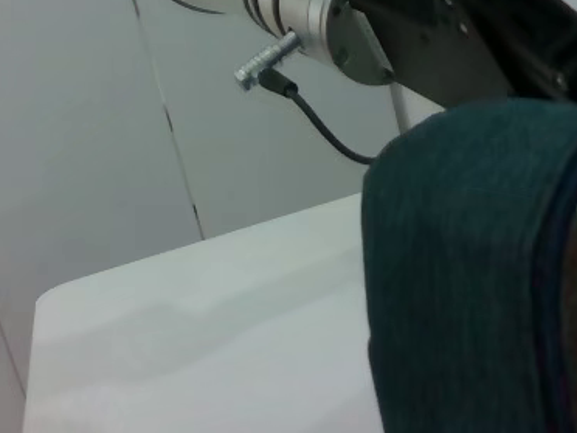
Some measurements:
- Which of the two, the spot at x=511, y=2 or the spot at x=227, y=373, is further from the camera?
= spot at x=227, y=373
- Tell me how far into the scene the spot at x=340, y=90 sits, measured from the camera. (in feet) No need to be exact. Number only.
= 5
- I'd like the distance from the camera to the spot at x=110, y=86. (in feet) No need to be exact. Number only.
= 5
